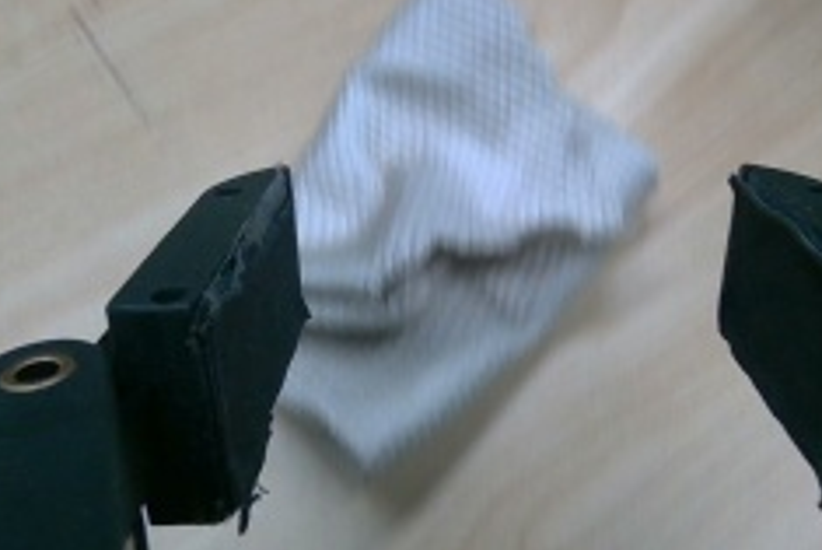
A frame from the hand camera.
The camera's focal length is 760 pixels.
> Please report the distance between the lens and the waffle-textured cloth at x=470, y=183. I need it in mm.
I'd say 174 millimetres.
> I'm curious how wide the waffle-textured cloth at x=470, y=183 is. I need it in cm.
Something like 10.2 centimetres.
